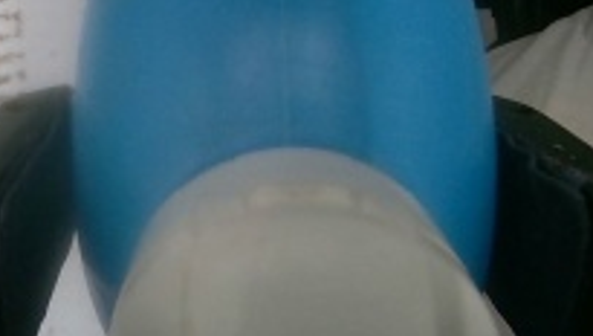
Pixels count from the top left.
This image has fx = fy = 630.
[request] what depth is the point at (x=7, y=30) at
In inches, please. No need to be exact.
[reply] The point at (x=7, y=30) sits about 13 inches away.
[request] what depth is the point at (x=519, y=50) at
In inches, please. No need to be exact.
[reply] The point at (x=519, y=50) sits about 21 inches away.
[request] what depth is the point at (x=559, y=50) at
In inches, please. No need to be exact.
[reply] The point at (x=559, y=50) sits about 20 inches away.
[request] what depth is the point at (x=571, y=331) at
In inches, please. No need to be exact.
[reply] The point at (x=571, y=331) sits about 4 inches away.
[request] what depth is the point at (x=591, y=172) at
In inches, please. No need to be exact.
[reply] The point at (x=591, y=172) sits about 4 inches away.
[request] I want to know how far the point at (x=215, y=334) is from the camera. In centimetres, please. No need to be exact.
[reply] It's about 4 centimetres away.
